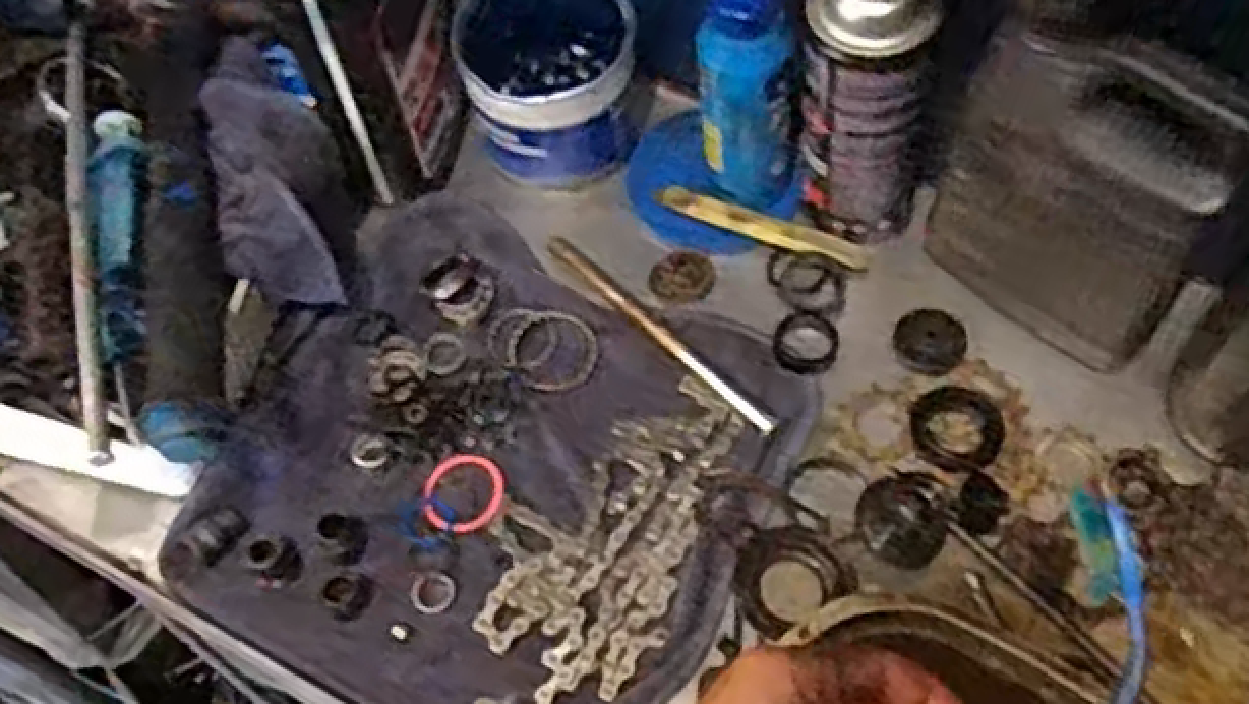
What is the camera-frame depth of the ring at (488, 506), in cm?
63.0
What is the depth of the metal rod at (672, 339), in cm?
67.7
